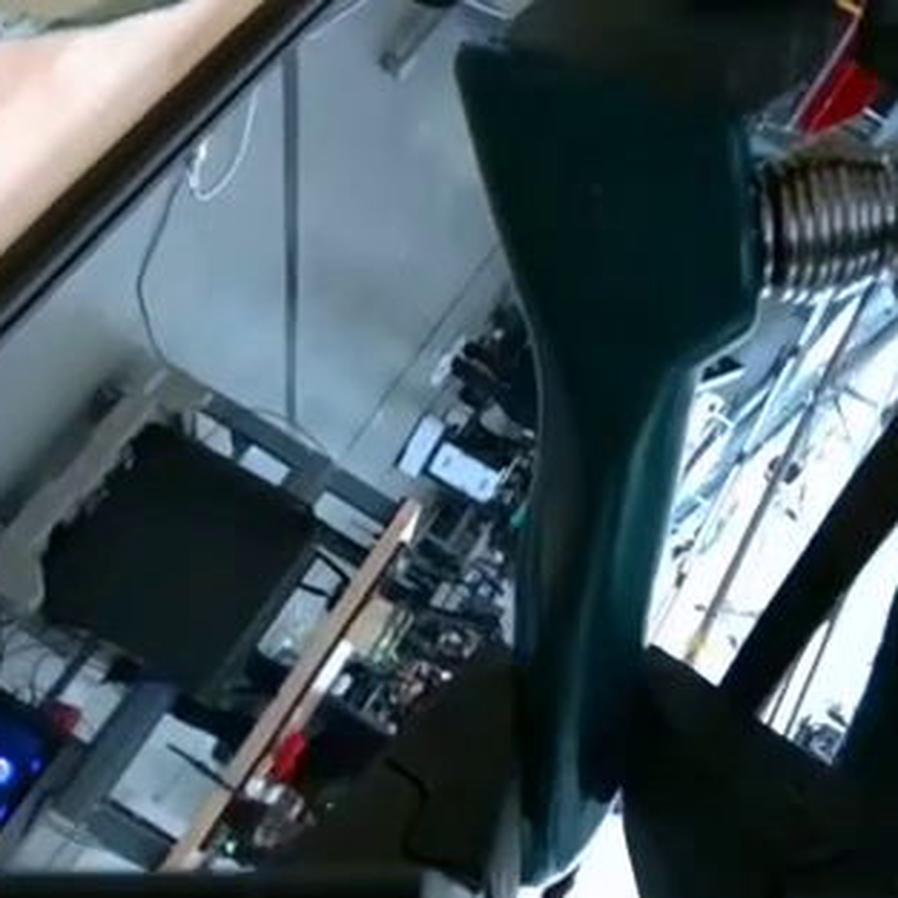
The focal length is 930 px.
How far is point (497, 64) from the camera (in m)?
0.070
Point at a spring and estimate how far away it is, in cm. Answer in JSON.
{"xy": [844, 205], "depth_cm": 7.8}
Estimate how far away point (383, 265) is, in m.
4.014
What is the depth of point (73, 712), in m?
2.330
